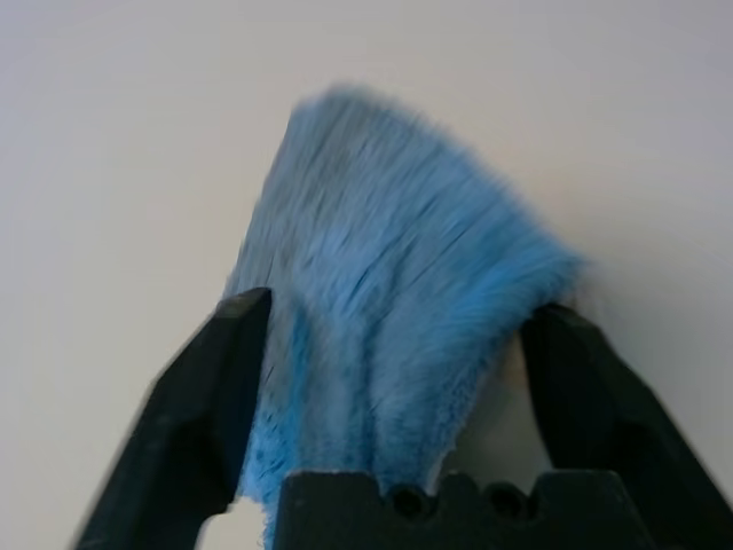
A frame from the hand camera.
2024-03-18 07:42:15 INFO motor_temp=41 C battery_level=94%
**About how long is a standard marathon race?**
About 42 kilometres

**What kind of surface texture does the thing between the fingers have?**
Fuzzy, like short plush fur

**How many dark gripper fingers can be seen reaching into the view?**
There are two dark gripper fingers.

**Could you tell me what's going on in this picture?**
A fuzzy blue piece of cloth is between the black fingers of a gripper, against a plain pale background.

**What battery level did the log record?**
The log recorded a battery level of 94%.

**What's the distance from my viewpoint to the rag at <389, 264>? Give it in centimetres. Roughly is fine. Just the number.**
12

